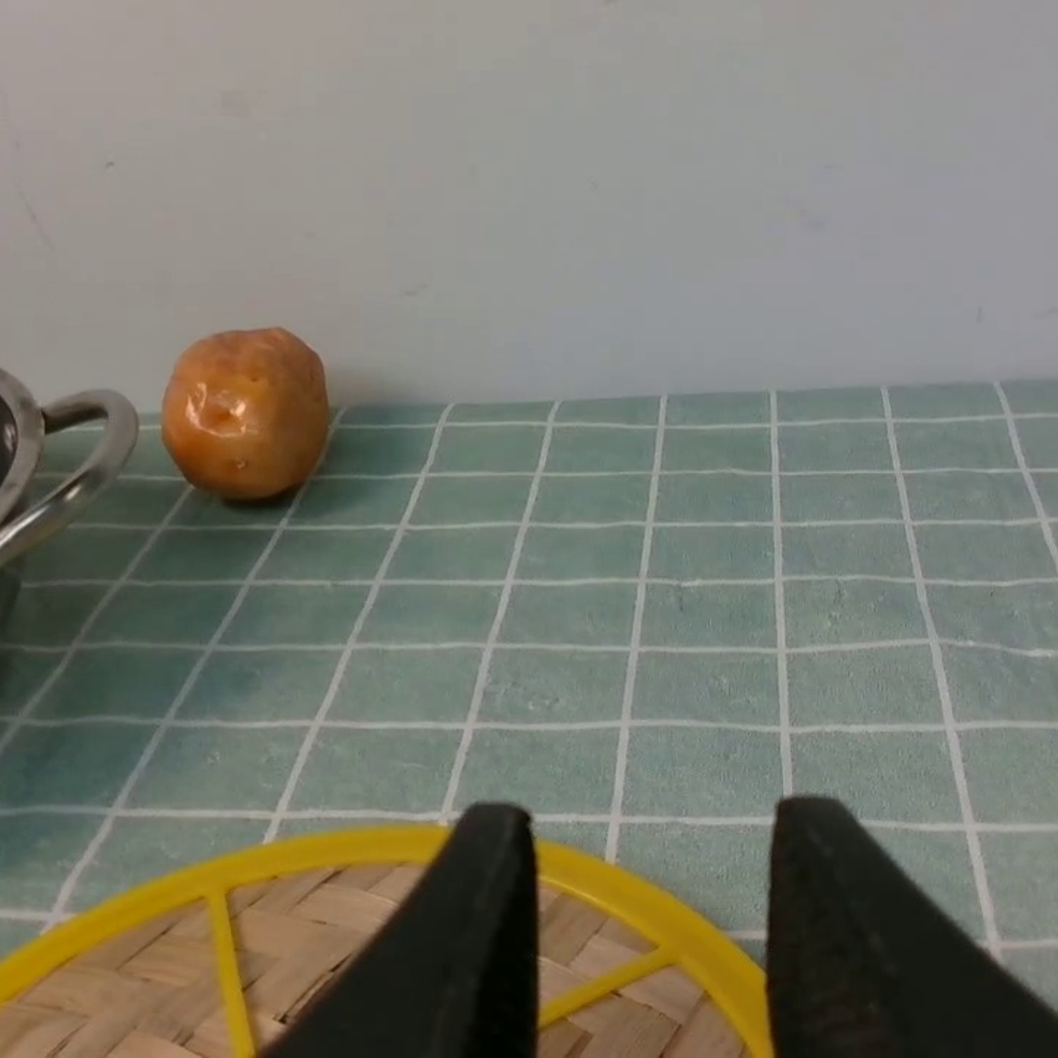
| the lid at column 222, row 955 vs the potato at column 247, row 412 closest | The lid |
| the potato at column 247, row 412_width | 6.1 cm |
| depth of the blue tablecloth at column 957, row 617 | 40.2 cm |
